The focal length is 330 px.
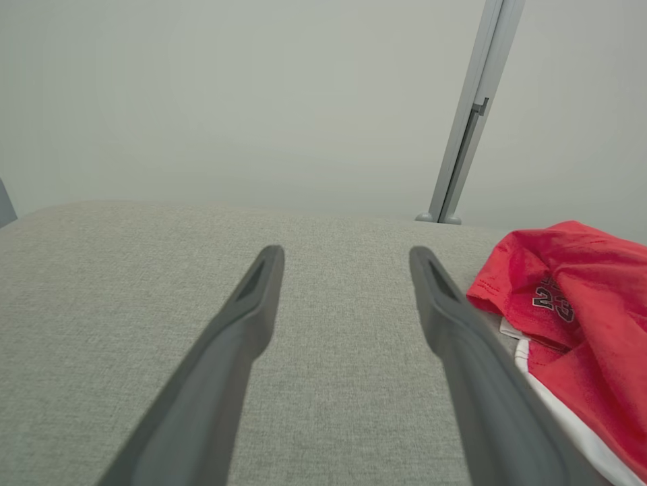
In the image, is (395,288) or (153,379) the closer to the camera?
(153,379)

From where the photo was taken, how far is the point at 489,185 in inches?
27.38

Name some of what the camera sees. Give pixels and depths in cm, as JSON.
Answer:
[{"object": "garment", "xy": [614, 343], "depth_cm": 18.5}]

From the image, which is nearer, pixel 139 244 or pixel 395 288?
pixel 395 288

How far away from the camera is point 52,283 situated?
0.969 ft

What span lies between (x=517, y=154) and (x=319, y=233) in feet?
1.713

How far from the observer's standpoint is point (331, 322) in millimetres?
265

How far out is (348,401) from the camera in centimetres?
21.1

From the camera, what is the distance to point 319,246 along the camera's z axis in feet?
1.190

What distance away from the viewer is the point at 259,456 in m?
0.186

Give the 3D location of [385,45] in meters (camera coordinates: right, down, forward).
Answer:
(0.109, -0.351, 0.564)

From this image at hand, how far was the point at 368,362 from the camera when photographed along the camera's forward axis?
0.770ft

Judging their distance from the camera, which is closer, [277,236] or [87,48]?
[277,236]

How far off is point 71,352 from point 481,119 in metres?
0.700

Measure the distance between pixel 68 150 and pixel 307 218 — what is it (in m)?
0.598

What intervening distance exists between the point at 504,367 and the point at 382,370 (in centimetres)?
18.1

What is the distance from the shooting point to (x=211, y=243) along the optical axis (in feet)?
1.168

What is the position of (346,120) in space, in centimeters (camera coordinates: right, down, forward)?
(4.6, -24.0, 63.9)
